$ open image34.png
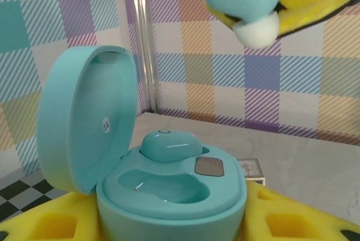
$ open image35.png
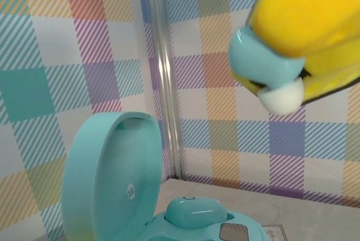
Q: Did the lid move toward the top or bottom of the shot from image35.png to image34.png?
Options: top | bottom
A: top
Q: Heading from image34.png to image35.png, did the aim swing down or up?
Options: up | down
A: up
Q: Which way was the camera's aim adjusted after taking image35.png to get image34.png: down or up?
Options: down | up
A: down
